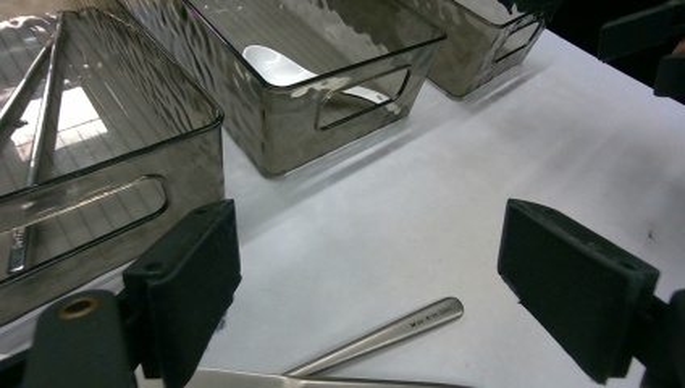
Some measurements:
Prompt: please estimate depth for pixel x=46, y=78
(A) 10 inches (B) 32 inches (C) 18 inches
Response: A

Prompt: The steel handle at x=380, y=335: less than 20 inches from camera?
(A) Yes (B) No
Response: A

Prompt: Depth estimate for pixel x=117, y=364, please. No need to be exact.
Response: 2 inches

Prompt: Give the 3D distance separating pixel x=46, y=78 and the steel handle at x=380, y=335.
(A) 84 inches (B) 12 inches (C) 43 inches (D) 22 inches
Response: B

